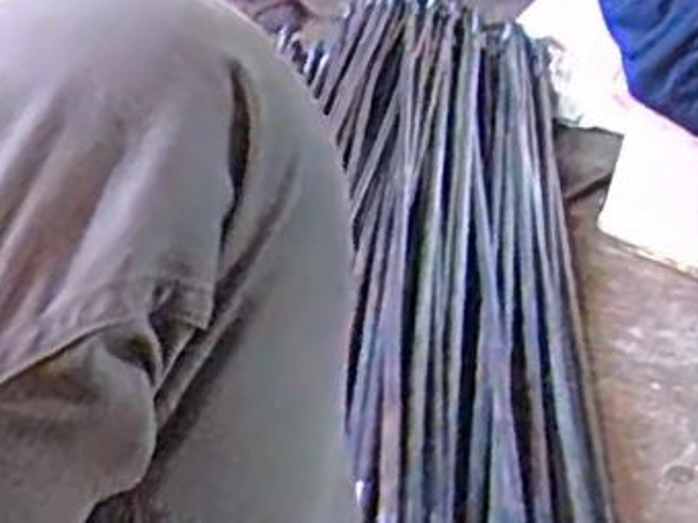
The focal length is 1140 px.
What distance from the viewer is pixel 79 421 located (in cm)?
29.5

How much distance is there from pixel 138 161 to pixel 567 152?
1.145 metres

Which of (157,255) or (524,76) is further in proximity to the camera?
(524,76)

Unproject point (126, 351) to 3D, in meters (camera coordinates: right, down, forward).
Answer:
(-0.057, 0.023, 0.299)

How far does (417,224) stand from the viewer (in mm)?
1054

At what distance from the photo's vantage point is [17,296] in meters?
0.292

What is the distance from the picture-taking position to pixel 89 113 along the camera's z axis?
0.315 metres

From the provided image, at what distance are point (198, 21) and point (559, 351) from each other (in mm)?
717

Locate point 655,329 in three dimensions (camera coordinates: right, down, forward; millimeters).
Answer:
(291, 64, 1065)

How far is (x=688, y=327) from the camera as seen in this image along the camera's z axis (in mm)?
1070

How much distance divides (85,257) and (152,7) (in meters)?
0.085

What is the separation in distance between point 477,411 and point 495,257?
0.877 ft

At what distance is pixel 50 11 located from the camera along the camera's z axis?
0.338 metres

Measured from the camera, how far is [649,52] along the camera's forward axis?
109.5 centimetres

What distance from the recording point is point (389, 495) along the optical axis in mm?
668

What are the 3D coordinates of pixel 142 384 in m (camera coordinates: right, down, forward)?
(-0.054, 0.032, 0.305)

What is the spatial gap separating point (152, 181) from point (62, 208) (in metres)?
0.024

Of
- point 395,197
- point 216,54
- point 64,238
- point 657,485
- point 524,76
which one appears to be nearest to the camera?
point 64,238

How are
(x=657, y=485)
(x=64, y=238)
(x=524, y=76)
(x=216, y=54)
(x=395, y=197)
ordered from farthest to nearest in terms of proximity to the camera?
1. (x=524, y=76)
2. (x=395, y=197)
3. (x=657, y=485)
4. (x=216, y=54)
5. (x=64, y=238)

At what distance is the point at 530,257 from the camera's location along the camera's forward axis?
1061 mm

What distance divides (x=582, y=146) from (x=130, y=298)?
1.190m

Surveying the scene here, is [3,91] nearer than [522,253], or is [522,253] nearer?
[3,91]

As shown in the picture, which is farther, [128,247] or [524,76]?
[524,76]
